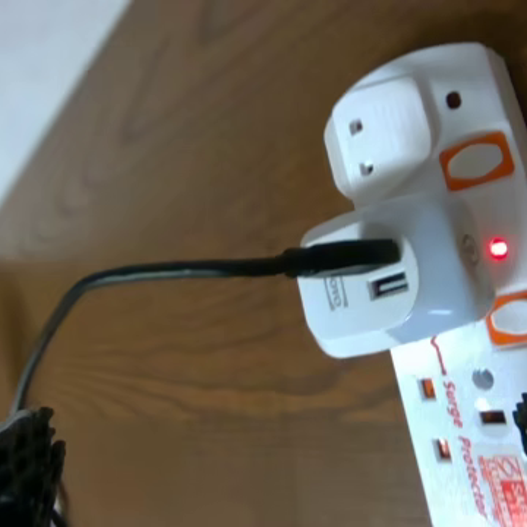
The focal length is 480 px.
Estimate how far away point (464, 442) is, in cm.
16.5
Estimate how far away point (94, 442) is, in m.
0.51
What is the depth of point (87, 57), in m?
0.47
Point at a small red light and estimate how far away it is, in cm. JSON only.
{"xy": [498, 243], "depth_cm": 15.5}
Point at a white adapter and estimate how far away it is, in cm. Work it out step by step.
Pixel: (378, 309)
Opposite edges: (303, 301), (475, 247)
Apparent size = sqrt((475 - 303)**2 + (301 - 247)**2) = 180 px
True size ~ 6.2 cm
Distance from the camera = focal length * true size / apparent size = 480 * 6.2 / 180 = 16.5 cm
